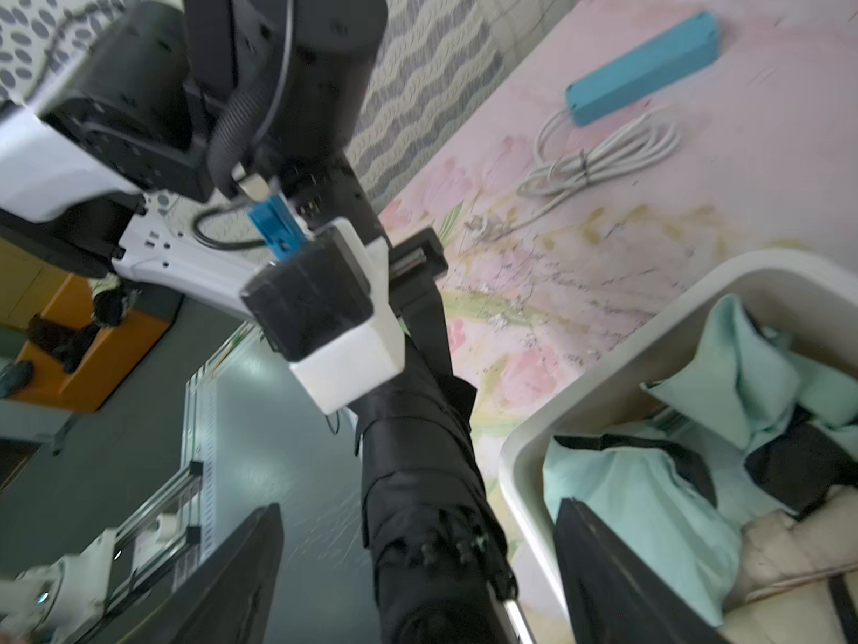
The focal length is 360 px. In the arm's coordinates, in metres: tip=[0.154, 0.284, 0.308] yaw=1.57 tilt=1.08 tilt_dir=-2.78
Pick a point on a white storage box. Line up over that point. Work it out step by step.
White storage box: at (831, 320)
Going straight down, the gripper lands at: (607, 533)
Gap right in the image: about 0.151 m
Gap up in the image: about 0.093 m
Image right, in the arm's axes = (cos(yaw), sin(yaw)) = (cos(1.57), sin(1.57)) = (0.001, 1.000)
Image up, in the arm's axes = (-sin(yaw), cos(yaw)) = (-1.000, 0.001)
Move = gap right * image right + gap up * image up = 0.151 * (0.001, 1.000) + 0.093 * (-1.000, 0.001) = (-0.093, 0.151) m
Target = tip + move = (0.154, 0.284) + (-0.093, 0.151) = (0.061, 0.435) m
Distance to move = sqrt((-0.093)^2 + 0.151^2) = 0.177 m
Lined up to begin with (within 0.02 m)? 0.177 >= 0.02, so no
